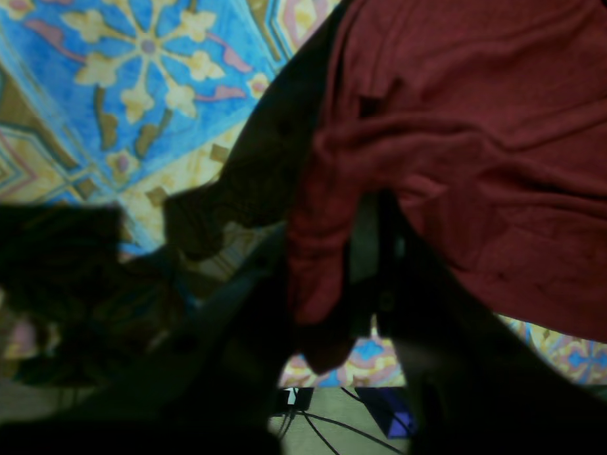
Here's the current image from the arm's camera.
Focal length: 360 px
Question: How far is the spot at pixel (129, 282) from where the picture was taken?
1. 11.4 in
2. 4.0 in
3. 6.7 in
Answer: 3

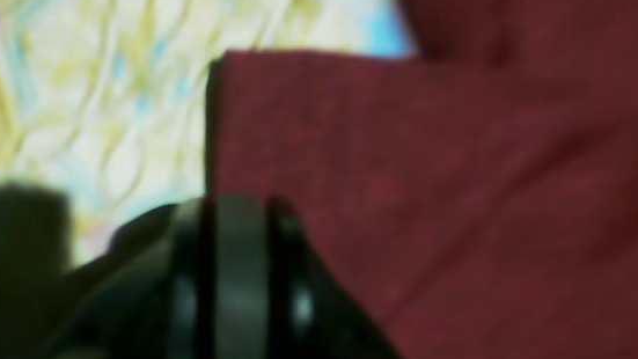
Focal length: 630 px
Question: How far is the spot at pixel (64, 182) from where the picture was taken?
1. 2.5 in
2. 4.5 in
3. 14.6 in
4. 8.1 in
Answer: 2

